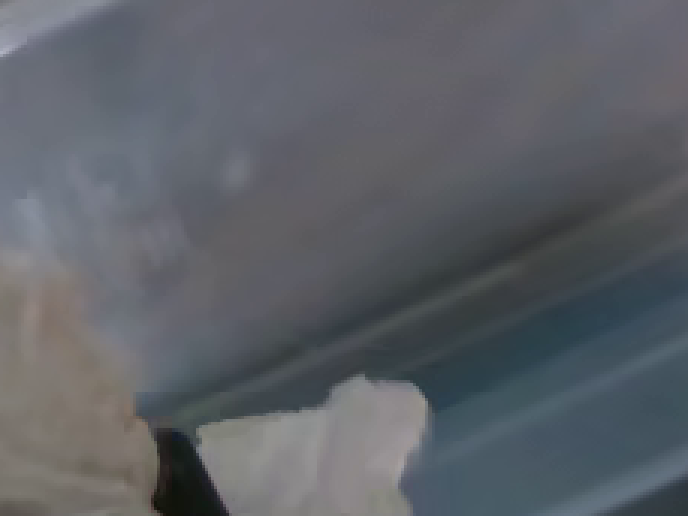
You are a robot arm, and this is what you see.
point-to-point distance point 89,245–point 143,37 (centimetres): 5.8
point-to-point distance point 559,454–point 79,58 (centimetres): 18.0
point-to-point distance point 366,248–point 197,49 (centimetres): 7.3
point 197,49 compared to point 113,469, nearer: point 113,469
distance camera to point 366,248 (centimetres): 28.3
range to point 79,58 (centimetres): 24.9
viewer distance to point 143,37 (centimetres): 25.2
